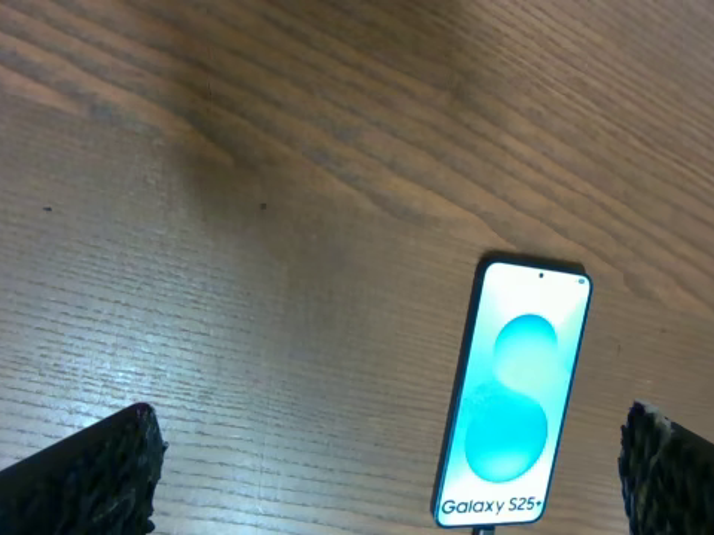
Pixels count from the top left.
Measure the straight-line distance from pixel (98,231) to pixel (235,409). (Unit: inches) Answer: They're about 4.0 in apart.
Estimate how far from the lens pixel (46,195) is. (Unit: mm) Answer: 206 mm, roughly.
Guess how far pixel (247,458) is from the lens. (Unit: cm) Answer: 24.2 cm from the camera.
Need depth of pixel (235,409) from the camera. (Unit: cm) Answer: Roughly 23.7 cm from the viewpoint.
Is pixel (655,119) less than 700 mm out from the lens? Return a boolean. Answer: True
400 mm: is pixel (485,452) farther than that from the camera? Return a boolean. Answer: False
